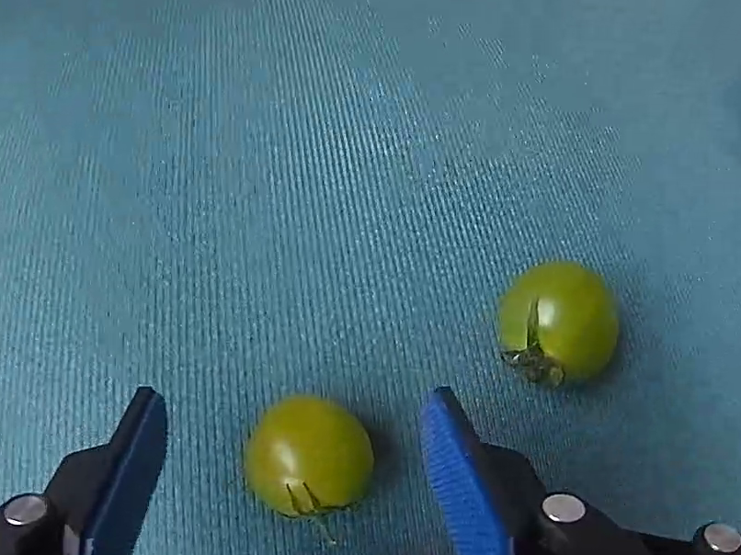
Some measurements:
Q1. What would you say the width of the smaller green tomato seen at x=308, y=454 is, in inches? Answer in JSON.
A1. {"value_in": 1.2}

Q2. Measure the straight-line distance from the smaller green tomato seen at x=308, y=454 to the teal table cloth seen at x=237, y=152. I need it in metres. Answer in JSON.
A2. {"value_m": 0.114}

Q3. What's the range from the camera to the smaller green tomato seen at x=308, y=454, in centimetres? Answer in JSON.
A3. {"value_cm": 12.0}

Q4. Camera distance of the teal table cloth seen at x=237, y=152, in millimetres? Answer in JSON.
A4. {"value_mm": 198}

